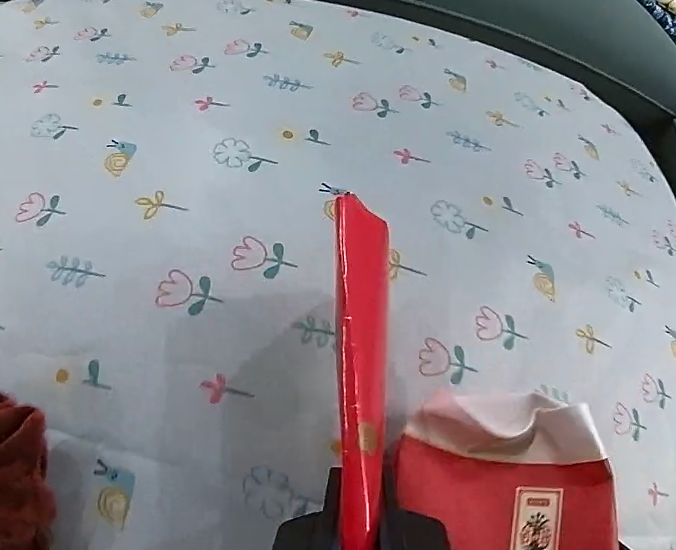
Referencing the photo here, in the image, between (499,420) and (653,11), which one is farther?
(653,11)

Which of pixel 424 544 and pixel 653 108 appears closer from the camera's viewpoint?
pixel 424 544

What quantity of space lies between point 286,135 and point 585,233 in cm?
15.8

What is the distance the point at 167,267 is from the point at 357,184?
86 millimetres

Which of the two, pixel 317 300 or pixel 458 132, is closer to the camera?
pixel 317 300

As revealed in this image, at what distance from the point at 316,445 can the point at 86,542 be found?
0.270 ft

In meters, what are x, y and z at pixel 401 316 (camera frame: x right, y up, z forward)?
(0.024, -0.015, 0.171)

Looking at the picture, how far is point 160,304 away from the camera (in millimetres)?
153

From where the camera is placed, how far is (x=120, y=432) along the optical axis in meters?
0.13

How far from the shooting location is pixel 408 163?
0.695ft

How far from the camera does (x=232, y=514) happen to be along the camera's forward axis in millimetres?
125

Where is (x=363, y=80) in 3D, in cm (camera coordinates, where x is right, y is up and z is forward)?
(1.3, 10.7, 23.7)

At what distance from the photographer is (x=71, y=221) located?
0.16 meters

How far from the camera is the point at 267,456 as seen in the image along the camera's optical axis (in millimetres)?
136

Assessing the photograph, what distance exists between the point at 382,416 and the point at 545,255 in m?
0.14

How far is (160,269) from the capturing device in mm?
160

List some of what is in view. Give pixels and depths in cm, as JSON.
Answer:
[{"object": "flat red packet", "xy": [360, 367], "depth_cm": 10.9}]

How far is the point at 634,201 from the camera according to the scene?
0.827 ft
